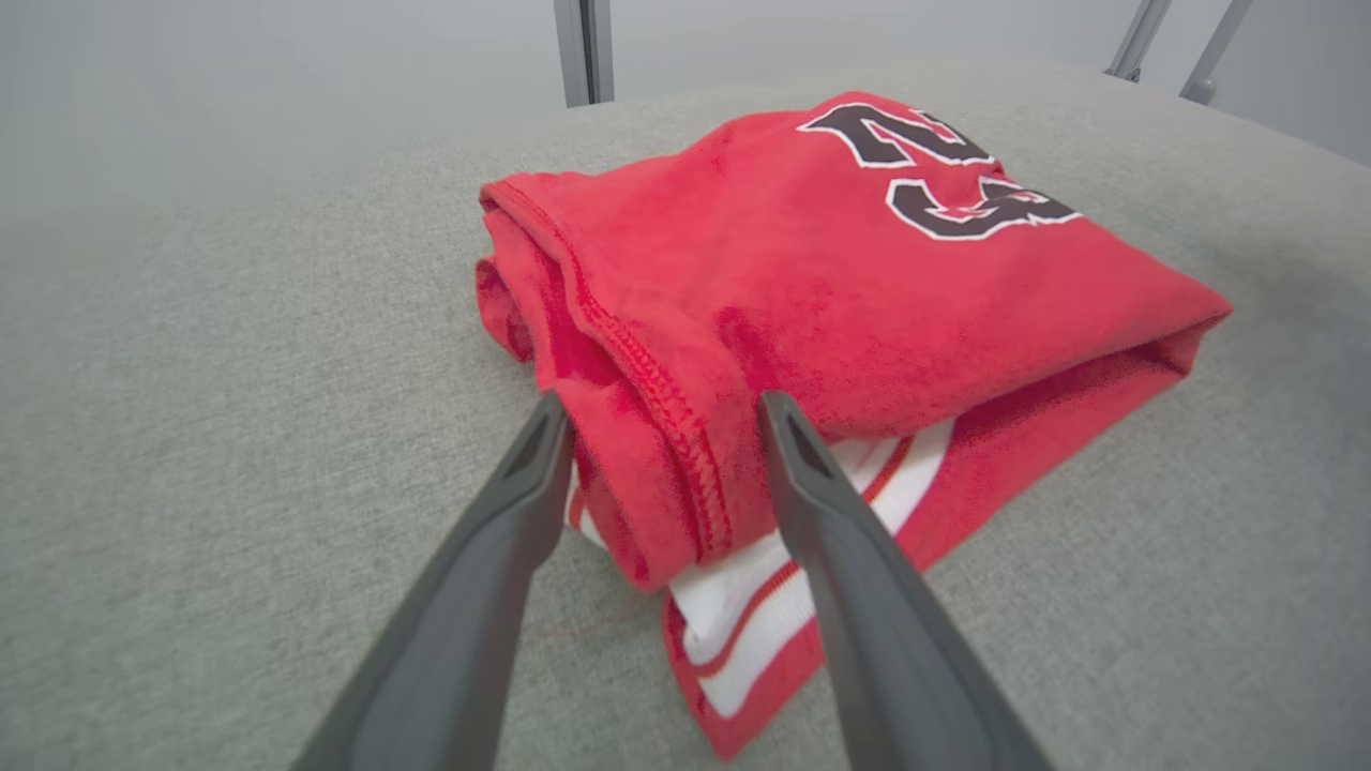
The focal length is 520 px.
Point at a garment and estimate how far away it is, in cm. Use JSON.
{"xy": [820, 258], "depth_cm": 14.6}
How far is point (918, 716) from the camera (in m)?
0.053
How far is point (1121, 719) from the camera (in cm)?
11.0
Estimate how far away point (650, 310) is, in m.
0.116
